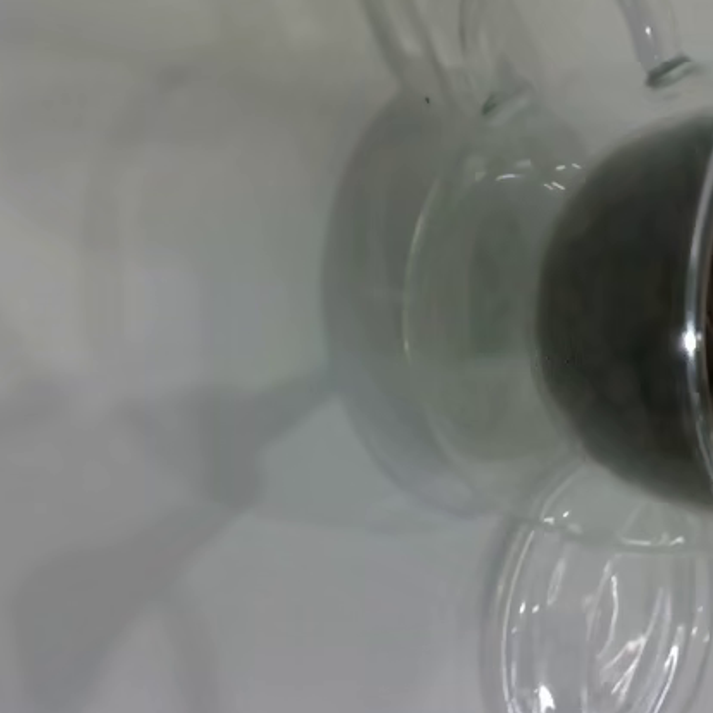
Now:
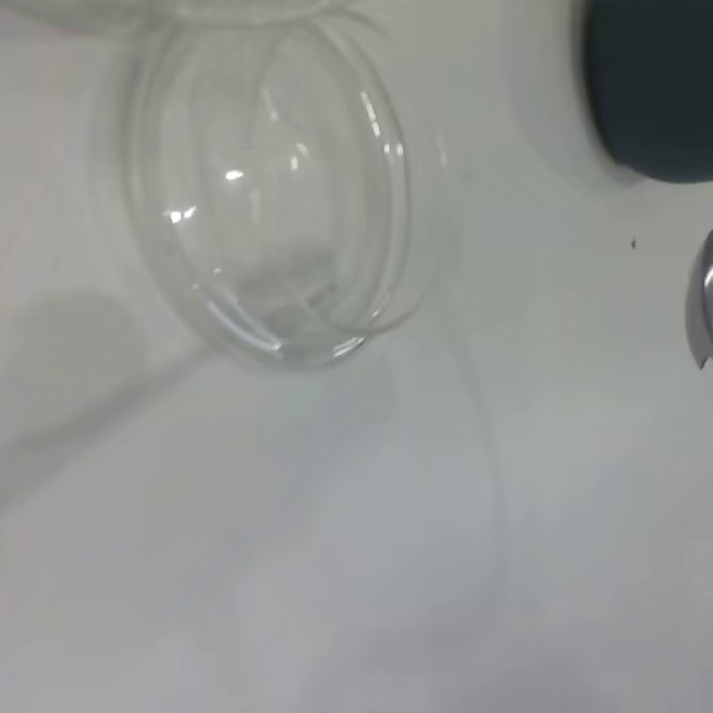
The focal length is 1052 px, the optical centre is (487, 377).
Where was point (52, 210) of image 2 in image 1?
[418, 665]
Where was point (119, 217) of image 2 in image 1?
[466, 663]
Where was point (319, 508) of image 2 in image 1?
out of view
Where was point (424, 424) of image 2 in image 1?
out of view
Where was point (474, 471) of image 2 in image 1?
out of view
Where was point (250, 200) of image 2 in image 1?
[571, 630]
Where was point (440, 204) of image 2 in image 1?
out of view
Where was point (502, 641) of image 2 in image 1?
out of view
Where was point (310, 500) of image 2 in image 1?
out of view
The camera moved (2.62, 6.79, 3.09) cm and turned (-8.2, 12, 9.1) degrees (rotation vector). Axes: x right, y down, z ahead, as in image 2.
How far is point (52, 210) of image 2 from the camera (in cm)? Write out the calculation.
Match in image 1: (418, 665)
Lens distortion: small
Corrected for the turn = (418, 665) rotated by (8.2, -12, -9.1) degrees = (232, 540)
Shift in y = 540 - 210 = 330 px
Pixels from centre = 540 - 377 = 163 px
Depth = (focal length * move down - pixels from centre * move ahead) / shift = (1052 * 6.79 - 163 * 3.09) / 330 = (7143.08 - 503.67) / 330 = 6639.41 / 330 = 20.1 cm
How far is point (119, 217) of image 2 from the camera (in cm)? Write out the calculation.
Match in image 1: (466, 663)
Lens distortion: small
Corrected for the turn = (466, 663) rotated by (8.2, -12, -9.1) degrees = (280, 528)
Shift in y = 528 - 217 = 311 px
Pixels from centre = 528 - 377 = 151 px
Depth = (focal length * move down - pixels from centre * move ahead) / shift = (1052 * 6.79 - 151 * 3.09) / 311 = (7143.08 - 466.59) / 311 = 6676.49 / 311 = 21.5 cm
